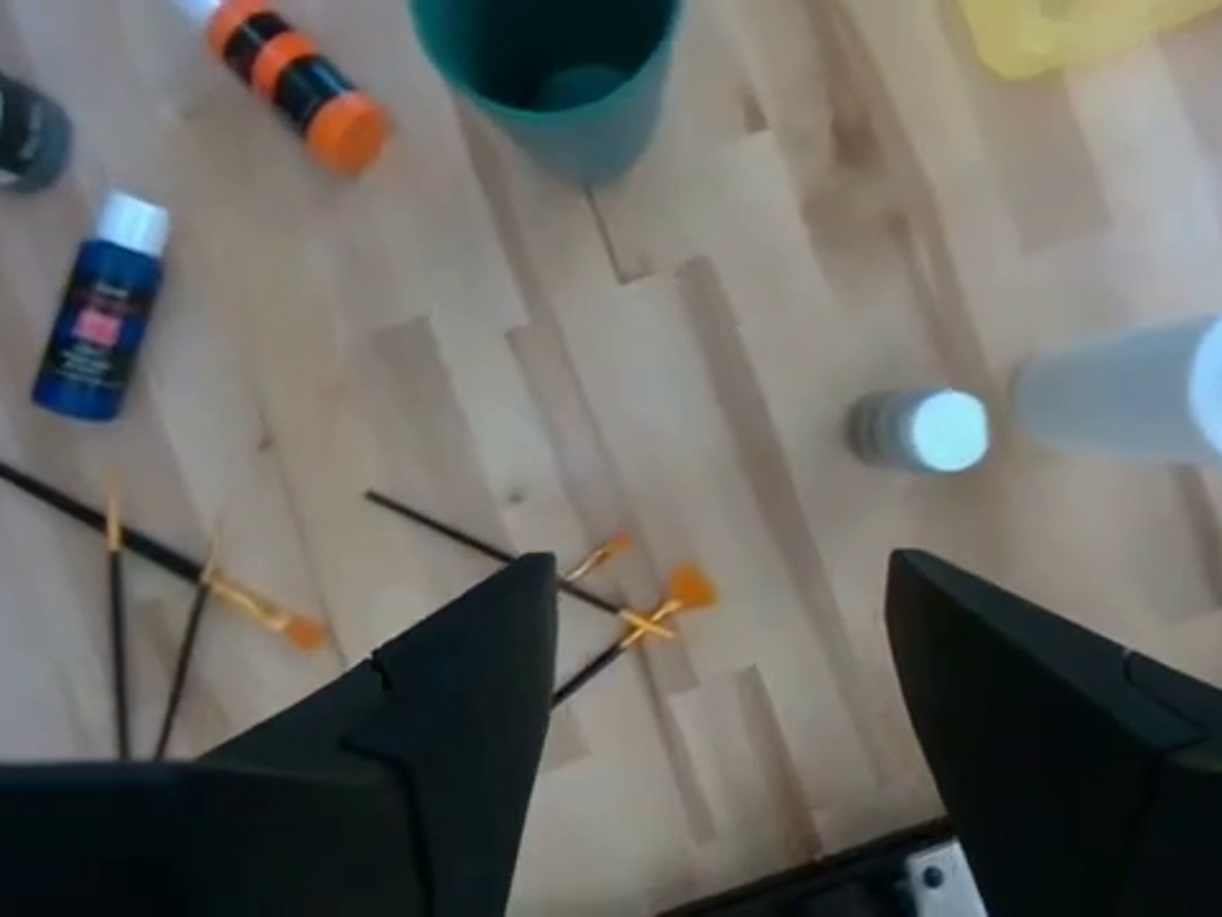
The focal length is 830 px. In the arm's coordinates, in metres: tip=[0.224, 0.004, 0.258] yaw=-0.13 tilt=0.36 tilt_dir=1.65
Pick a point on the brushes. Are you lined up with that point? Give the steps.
Brushes: at (159, 554)
Where the gripper would land: (731, 489)
Gap right in the picture ≈ -0.262 m
Gap up in the picture ≈ -0.031 m
Picture right, in the arm's axes = (cos(yaw), sin(yaw)) = (cos(-0.13), sin(-0.13)) = (0.992, -0.130)
Picture up, in the arm's axes = (-sin(yaw), cos(yaw)) = (0.130, 0.992)
Move = gap right × picture right + gap up × picture up = -0.262 × (0.992, -0.130) + (-0.031) × (0.130, 0.992) = (-0.264, 0.003) m
Target = tip + move = (0.224, 0.004) + (-0.264, 0.003) = (-0.040, 0.007) m
Distance to move = √((-0.264)² + 0.003²) = 0.264 m
Lined up (within 0.02 m)? 0.264 ≥ 0.02, so no
